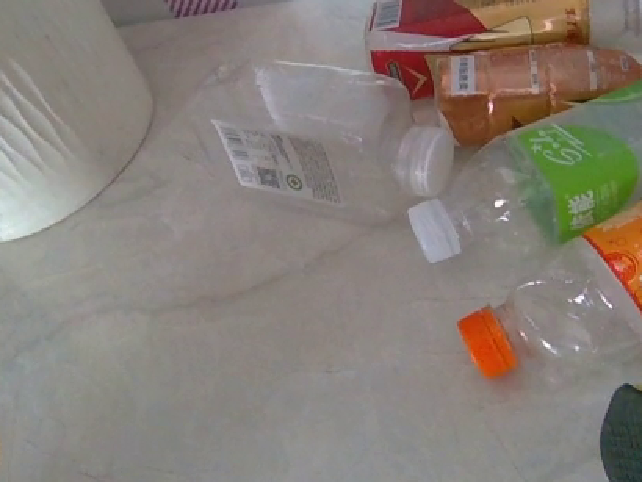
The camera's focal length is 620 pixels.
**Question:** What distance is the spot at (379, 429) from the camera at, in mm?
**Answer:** 313 mm

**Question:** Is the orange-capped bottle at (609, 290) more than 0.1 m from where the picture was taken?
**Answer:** yes

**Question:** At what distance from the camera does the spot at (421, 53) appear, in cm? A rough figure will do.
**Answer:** 40 cm

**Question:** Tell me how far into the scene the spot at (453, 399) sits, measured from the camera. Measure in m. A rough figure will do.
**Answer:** 0.31 m

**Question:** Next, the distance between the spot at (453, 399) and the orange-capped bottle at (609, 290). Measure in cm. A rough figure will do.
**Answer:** 9 cm

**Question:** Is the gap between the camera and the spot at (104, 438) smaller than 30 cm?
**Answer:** no

